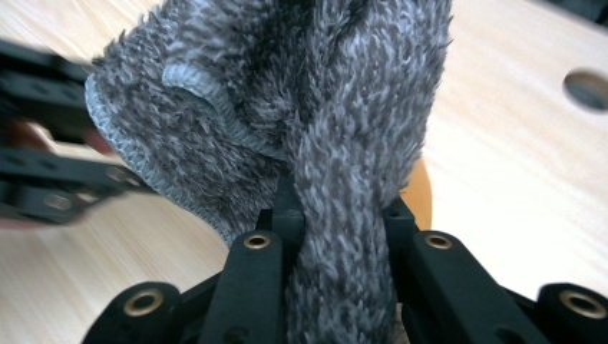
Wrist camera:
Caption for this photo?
Gripper holding a fuzzy cloth
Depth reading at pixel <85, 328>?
It's about 20.2 cm away.
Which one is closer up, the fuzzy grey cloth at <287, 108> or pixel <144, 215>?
The fuzzy grey cloth at <287, 108> is the nearer one.
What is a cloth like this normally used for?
It is normally used for wiping, cleaning or drying surfaces.
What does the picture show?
A fuzzy grey cloth hangs between black gripper fingers above a light wooden surface, with something orange partly hidden behind it.
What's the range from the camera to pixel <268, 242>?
Approximately 7.2 cm.
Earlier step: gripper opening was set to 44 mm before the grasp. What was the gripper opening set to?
44 mm
